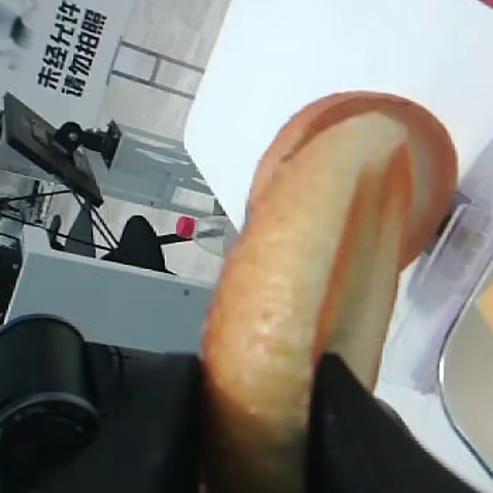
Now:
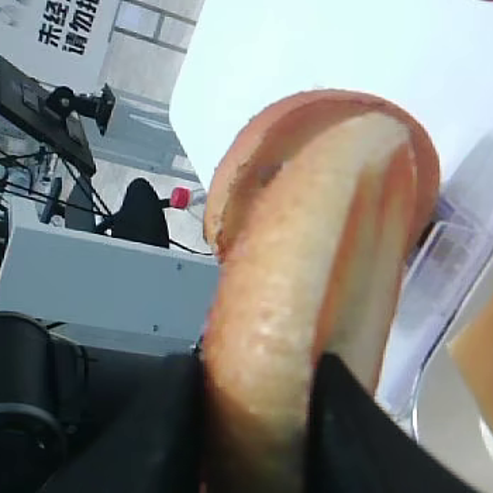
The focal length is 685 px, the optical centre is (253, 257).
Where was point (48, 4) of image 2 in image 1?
[48, 49]
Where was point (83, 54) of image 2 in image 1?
[81, 96]
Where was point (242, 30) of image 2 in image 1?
[257, 57]
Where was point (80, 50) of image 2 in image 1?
[79, 92]
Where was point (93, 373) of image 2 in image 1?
[127, 369]
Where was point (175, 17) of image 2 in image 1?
[170, 61]
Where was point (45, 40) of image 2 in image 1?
[44, 82]
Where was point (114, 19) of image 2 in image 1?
[112, 62]
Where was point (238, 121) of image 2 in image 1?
[255, 140]
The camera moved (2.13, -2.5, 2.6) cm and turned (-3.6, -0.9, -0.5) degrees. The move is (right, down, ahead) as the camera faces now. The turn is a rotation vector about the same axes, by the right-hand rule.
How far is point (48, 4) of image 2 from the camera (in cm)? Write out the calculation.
Same point in image 1: (48, 49)
Lens distortion: small
With the camera's turn undone = (48, 49) rotated by (3.6, 0.9, 0.5) degrees = (57, 0)
Shift in x = 57 - 48 = 9 px, too small to triangulate
Estimated depth: about 231.4 cm
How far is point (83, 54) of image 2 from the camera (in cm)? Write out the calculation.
Same point in image 1: (81, 96)
Lens distortion: small
With the camera's turn undone = (81, 96) rotated by (3.6, 0.9, 0.5) degrees = (91, 49)
Shift in x = 91 - 83 = 8 px, too small to triangulate
Estimated depth: about 239.6 cm
